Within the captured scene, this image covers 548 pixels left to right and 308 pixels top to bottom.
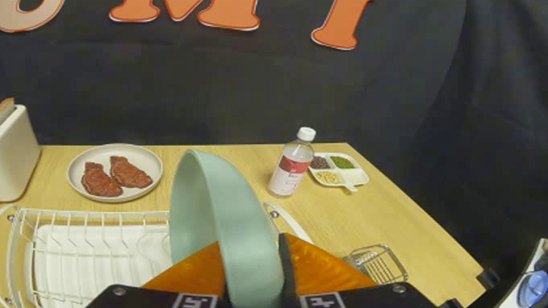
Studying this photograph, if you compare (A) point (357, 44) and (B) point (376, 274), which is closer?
(B) point (376, 274)

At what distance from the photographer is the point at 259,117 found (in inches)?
28.04

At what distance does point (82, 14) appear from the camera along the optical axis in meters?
0.385

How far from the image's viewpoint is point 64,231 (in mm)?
305

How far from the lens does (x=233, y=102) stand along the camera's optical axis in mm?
661

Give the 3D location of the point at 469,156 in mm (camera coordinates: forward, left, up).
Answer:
(785, -728, -18)

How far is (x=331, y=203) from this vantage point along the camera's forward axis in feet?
1.860

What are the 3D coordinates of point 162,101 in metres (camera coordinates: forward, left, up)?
(0.593, 0.270, 0.148)

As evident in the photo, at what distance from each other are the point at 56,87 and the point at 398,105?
3.455 ft

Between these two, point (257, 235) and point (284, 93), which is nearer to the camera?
point (257, 235)

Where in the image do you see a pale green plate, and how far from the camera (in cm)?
(220, 225), 9.7 cm

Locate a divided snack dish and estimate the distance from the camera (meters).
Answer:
[339,169], 0.669 meters

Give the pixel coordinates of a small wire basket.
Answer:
[378,263]

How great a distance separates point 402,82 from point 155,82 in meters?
0.771

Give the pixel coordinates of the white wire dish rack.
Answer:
(83, 253)

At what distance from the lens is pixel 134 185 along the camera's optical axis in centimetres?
44.5

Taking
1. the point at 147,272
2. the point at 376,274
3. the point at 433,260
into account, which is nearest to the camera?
the point at 147,272

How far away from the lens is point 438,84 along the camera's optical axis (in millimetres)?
869

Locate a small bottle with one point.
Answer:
(292,162)

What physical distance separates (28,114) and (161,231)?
1.765 feet

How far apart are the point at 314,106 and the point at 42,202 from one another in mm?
727

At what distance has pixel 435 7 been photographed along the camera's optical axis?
650 millimetres
